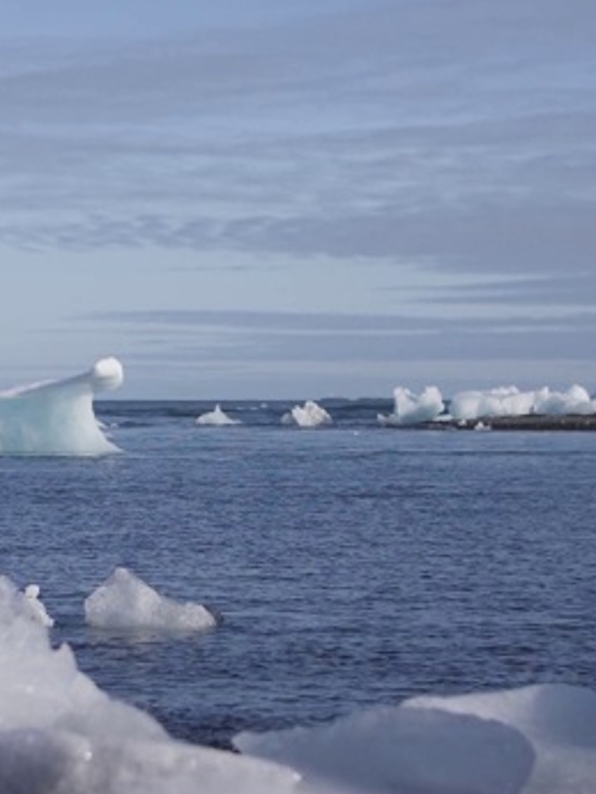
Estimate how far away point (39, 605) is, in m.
12.875
